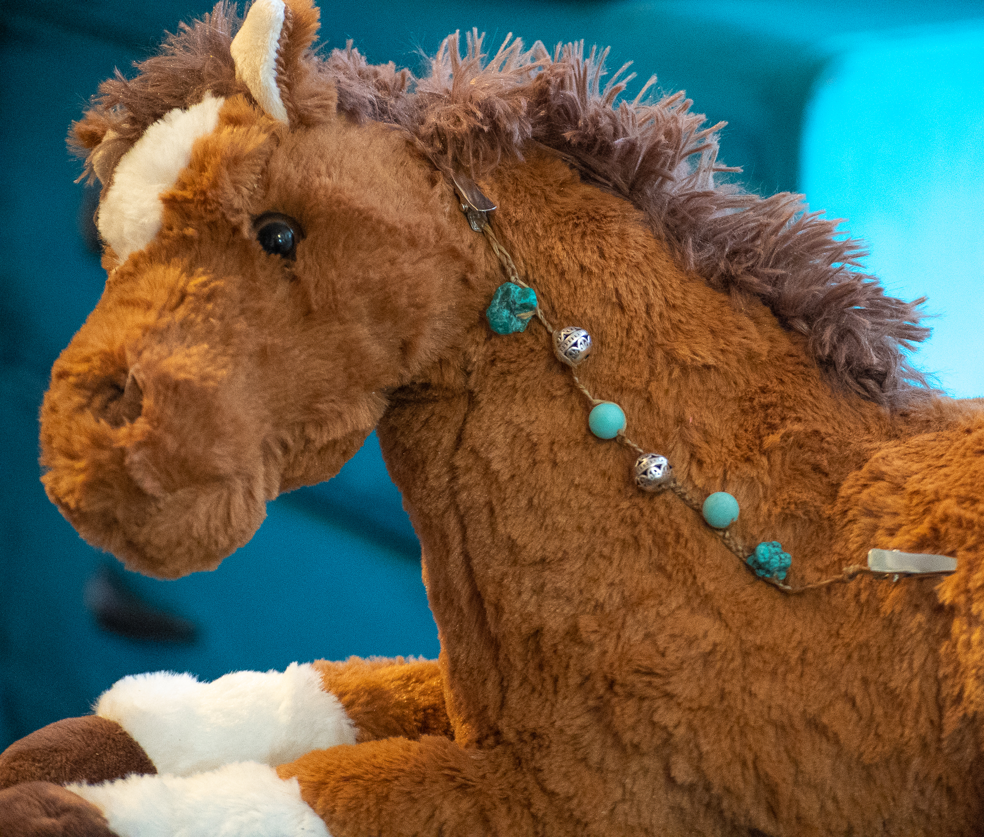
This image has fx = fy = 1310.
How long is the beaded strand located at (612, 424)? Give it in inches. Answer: around 7.1 in
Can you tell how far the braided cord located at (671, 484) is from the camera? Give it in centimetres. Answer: around 46.6 cm
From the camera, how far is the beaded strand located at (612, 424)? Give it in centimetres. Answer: around 46.3 cm
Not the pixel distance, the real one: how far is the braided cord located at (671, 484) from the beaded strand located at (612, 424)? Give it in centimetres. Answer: around 3.0 cm
